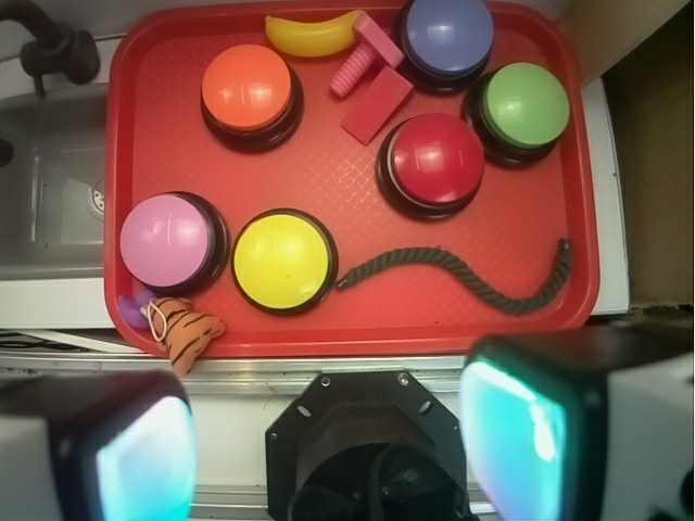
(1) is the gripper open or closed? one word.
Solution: open
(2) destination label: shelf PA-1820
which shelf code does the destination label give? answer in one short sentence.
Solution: the label gives shelf PA-1820.
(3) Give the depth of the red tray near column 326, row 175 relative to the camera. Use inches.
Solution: 11.9
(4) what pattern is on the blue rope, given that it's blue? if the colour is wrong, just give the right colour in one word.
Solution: green
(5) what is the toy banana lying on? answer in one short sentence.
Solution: the toy banana is lying on the red tray.
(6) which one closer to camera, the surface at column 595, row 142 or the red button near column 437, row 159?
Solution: red button near column 437, row 159
